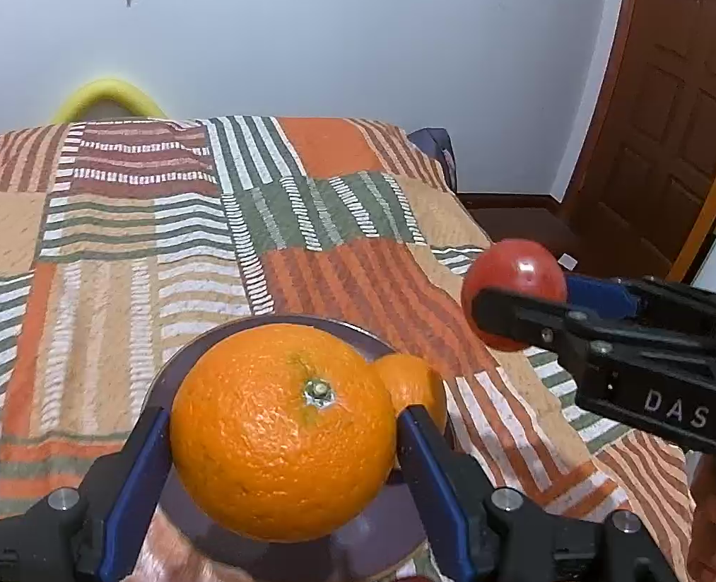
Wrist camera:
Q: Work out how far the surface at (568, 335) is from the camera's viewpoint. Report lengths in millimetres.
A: 133 millimeters
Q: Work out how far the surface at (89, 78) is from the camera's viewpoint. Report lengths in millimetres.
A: 963 millimeters
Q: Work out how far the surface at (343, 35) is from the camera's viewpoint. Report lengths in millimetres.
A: 1229 millimeters
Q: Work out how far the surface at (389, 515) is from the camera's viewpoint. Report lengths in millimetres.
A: 229 millimeters
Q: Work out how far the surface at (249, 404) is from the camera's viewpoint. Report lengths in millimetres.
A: 97 millimeters
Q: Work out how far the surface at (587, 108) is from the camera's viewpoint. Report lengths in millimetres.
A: 1829 millimeters
